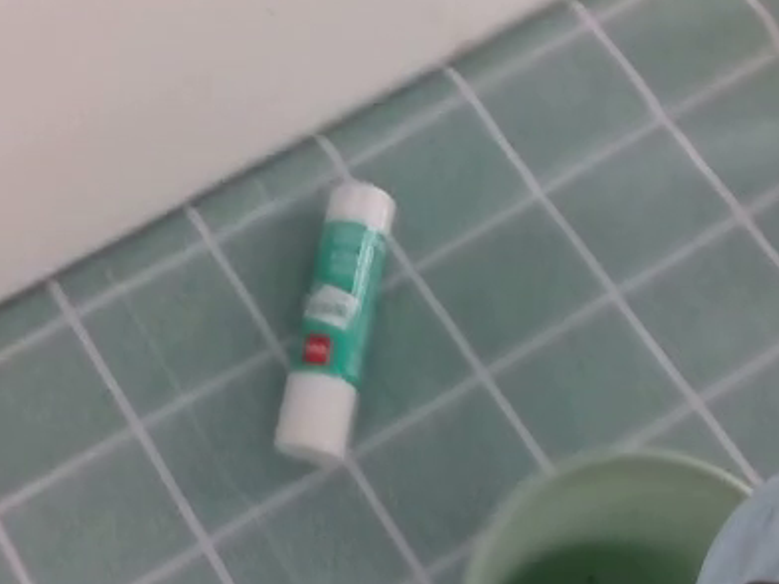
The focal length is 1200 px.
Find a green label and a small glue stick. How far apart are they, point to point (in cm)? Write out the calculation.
Green label: pixel (344, 277), depth ≈ 35.4 cm
Small glue stick: pixel (318, 406), depth ≈ 34.3 cm
Offset in the image plane ≈ 3.8 cm
Depth offset = 35.4 − 34.3 = 1.1 cm
Distance = √(offset in the image plane² + depth offset²) = √(3.8² + 1.1²) = 4.0 cm
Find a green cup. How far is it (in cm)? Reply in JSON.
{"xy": [583, 571], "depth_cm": 33.1}
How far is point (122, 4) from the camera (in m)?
0.304
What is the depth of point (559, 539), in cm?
32.4
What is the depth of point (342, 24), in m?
0.366
